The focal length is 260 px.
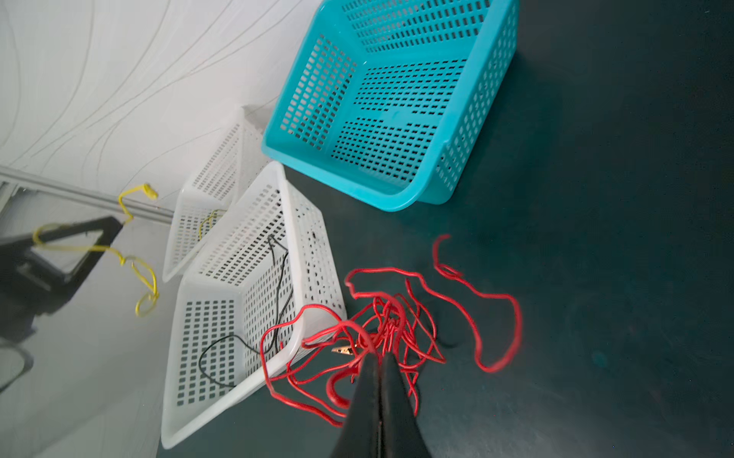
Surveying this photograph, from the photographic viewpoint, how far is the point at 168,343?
28.31 inches

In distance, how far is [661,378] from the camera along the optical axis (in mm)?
167

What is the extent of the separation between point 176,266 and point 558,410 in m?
0.675

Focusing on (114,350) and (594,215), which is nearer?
(594,215)

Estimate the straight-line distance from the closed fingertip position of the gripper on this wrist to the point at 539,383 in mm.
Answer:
184

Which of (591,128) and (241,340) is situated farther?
(241,340)

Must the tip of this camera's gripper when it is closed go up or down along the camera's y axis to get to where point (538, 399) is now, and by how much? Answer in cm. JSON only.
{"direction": "down", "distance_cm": 7.9}

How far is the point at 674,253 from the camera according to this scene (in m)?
0.179

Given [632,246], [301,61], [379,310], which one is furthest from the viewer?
[301,61]

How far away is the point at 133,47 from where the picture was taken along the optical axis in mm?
446

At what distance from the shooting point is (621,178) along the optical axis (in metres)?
0.209

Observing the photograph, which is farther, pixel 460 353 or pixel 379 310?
pixel 379 310

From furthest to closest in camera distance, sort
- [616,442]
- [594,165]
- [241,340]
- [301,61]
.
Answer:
[241,340] → [301,61] → [594,165] → [616,442]

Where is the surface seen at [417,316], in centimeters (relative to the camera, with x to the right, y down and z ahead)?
(4.7, 9.7, 28.5)

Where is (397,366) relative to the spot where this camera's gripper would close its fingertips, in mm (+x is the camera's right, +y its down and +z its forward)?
(6, -7, -11)

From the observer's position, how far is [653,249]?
18.6 cm

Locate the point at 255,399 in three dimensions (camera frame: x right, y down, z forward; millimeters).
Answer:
(-198, 272, 423)

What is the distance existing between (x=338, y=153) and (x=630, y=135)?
15.23 inches

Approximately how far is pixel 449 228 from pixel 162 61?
1.904 ft

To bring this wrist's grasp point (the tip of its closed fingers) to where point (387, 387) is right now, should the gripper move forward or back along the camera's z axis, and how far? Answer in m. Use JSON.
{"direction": "back", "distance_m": 0.021}

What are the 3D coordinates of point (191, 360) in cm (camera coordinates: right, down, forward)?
(-31.3, 21.7, 43.5)

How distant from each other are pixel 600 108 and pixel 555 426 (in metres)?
0.253

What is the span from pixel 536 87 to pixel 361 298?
0.305 meters

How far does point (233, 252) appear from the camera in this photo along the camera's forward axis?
483 mm

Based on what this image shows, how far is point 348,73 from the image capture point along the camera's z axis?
484 millimetres

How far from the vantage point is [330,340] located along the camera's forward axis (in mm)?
349

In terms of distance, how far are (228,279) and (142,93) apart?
1.266 feet
